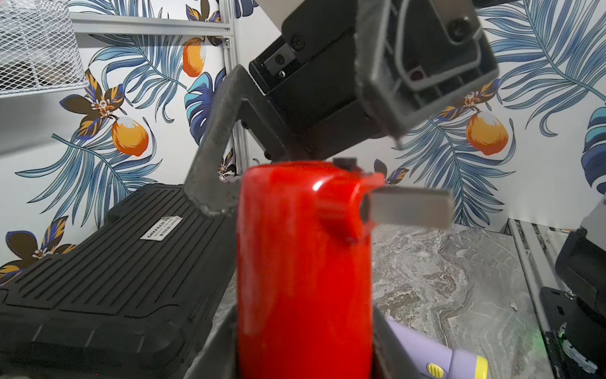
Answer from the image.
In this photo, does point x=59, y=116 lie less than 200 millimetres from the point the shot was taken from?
No

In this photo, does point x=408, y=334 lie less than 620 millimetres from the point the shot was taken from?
Yes

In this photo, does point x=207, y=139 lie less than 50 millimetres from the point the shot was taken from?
No

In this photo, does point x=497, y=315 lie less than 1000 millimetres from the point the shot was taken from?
Yes

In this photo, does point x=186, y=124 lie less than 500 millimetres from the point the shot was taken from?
No

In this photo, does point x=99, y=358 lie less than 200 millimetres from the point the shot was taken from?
No

